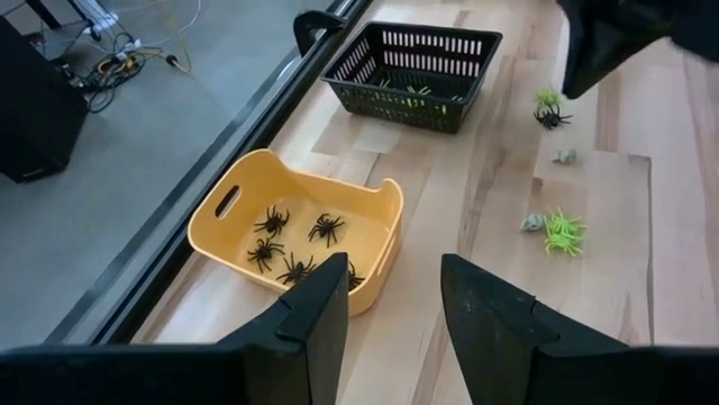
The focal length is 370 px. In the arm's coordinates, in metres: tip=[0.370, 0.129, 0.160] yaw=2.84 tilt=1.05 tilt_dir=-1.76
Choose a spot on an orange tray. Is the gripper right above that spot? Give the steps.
Orange tray: pixel (261, 186)
Spot straight below the gripper: (426, 395)
Offset right in the image ≈ -0.129 m
Offset up in the image ≈ 0.168 m
Image right, in the arm's axes = (cos(yaw), sin(yaw)) = (cos(2.84), sin(2.84)) = (-0.955, 0.297)
Image up, in the arm's axes = (-sin(yaw), cos(yaw)) = (-0.297, -0.955)
Move = offset right × image right + offset up × image up = -0.129 × (-0.955, 0.297) + 0.168 × (-0.297, -0.955) = (0.073, -0.199) m
Goal = tip + move = (0.370, 0.129) + (0.073, -0.199) = (0.443, -0.070) m
Distance to move = √(0.073² + (-0.199)²) = 0.212 m
Lined up (within 0.02 m)? 0.212 ≥ 0.02, so no
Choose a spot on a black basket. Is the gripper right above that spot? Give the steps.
Black basket: pixel (406, 73)
Spot straight below the gripper: (426, 395)
Offset right in the image ≈ 0.013 m (as if seen from straight overhead; perspective puts the point's pixel left of the landing spot)
Offset up in the image ≈ 0.338 m
Image right, in the arm's axes = (cos(yaw), sin(yaw)) = (cos(2.84), sin(2.84)) = (-0.955, 0.297)
Image up, in the arm's axes = (-sin(yaw), cos(yaw)) = (-0.297, -0.955)
Move = offset right × image right + offset up × image up = 0.013 × (-0.955, 0.297) + 0.338 × (-0.297, -0.955) = (-0.113, -0.319) m
Goal = tip + move = (0.370, 0.129) + (-0.113, -0.319) = (0.257, -0.190) m
Distance to move = √((-0.113)² + (-0.319)²) = 0.338 m
Lined up (within 0.02 m)? 0.338 ≥ 0.02, so no
